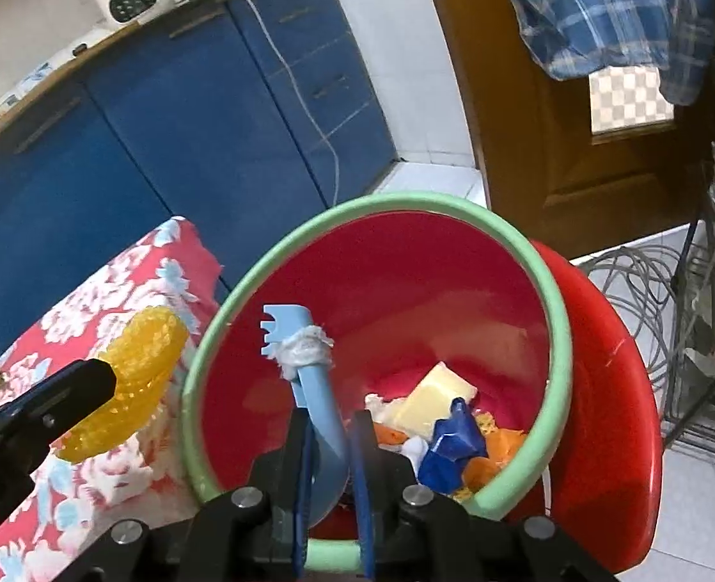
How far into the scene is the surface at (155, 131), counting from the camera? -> 0.662 m
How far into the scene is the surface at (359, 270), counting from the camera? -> 0.324 m
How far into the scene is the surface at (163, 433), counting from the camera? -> 0.198 m
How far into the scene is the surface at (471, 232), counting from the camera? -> 0.253 m
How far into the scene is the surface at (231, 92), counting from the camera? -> 0.773 m
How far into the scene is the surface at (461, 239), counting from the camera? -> 0.266 m
